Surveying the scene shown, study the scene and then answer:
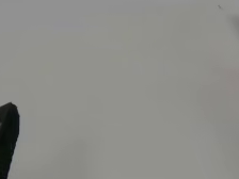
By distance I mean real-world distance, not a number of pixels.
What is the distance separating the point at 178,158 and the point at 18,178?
137 mm

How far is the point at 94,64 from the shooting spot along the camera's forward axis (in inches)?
16.30

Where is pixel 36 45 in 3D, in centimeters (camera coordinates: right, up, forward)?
(-10.6, 5.6, 45.0)

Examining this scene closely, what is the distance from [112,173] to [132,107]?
8.6cm

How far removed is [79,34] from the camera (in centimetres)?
47.3

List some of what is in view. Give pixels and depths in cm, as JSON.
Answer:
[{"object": "bare tabletop", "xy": [133, 119], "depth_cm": 33.6}]

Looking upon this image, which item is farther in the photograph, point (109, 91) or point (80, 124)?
point (109, 91)

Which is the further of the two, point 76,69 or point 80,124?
point 76,69

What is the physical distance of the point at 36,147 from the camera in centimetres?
30.5

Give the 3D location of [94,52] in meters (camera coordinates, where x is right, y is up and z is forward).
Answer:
(-0.031, 0.045, 0.434)

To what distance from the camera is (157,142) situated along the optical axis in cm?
31.1

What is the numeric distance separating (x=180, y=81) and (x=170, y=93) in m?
0.025

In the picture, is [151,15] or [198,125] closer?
[198,125]

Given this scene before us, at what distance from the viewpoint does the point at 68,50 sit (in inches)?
17.31

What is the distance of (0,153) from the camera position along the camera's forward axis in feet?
0.320

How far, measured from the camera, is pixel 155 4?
54.7 centimetres

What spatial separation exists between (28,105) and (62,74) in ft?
0.207

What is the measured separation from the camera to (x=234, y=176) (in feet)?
0.914
